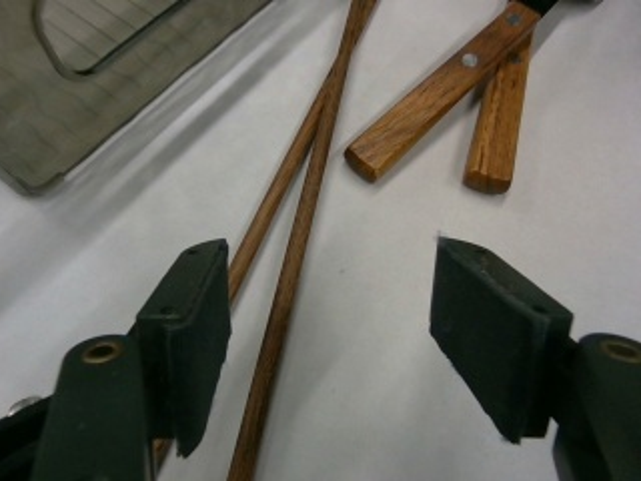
If I'm looking through this camera, how far away is the spot at [353, 303] (cm)? Answer in JSON.
Answer: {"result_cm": 14.5}
Is the spot at [449, 241] or is the spot at [297, 333] the farther one from the camera? Answer in JSON.
Answer: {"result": "spot at [297, 333]"}
Measure the straight-line distance from the spot at [449, 241] to the spot at [201, 239]. (in cm) Answer in JSON.
Answer: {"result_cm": 8.7}
Give me the depth of the spot at [393, 71]. (in cm) Answer in JSON.
Answer: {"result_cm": 18.7}
